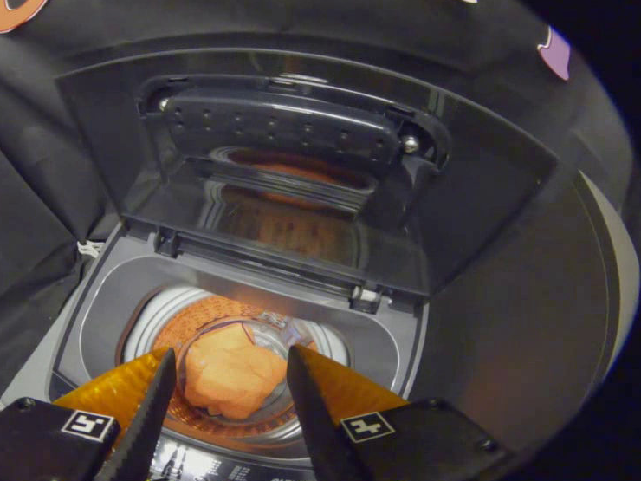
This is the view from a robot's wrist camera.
- viewer distance to the top-loading washing machine located at x=93, y=307: 21.4 cm.
- the point at x=331, y=40 camera depth: 32.5 cm.
- measured depth of the point at x=124, y=63: 11.0 cm.
- the point at x=12, y=256 z-depth: 51.5 cm.
- camera range to the point at x=229, y=95: 13.7 cm.
- depth of the point at x=303, y=64: 12.4 cm.
